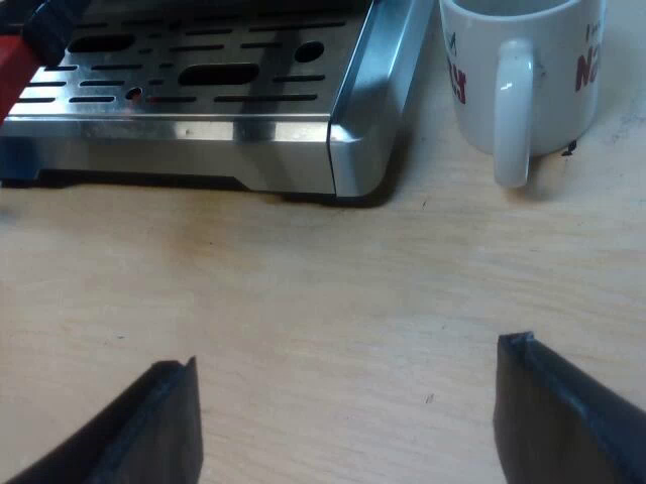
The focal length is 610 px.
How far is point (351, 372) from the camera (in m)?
0.310
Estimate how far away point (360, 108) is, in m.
0.338
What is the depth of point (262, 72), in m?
0.373
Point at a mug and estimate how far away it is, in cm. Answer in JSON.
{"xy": [520, 70], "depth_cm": 28.1}
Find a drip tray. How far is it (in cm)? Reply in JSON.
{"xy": [203, 92], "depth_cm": 37.7}
